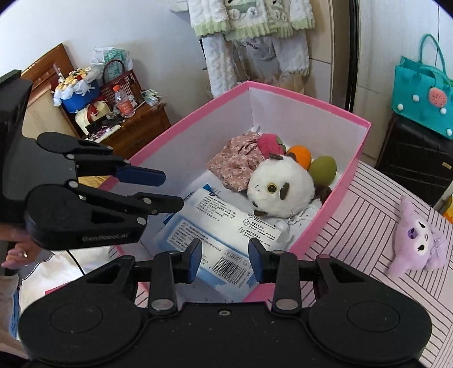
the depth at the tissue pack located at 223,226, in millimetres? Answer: 241 mm
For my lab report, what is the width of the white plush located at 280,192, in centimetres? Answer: 7.9 cm
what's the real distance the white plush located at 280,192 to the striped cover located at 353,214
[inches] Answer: 4.9 in
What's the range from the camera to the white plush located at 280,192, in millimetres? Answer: 225 mm
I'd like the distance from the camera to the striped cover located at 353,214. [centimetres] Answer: 25.2 cm
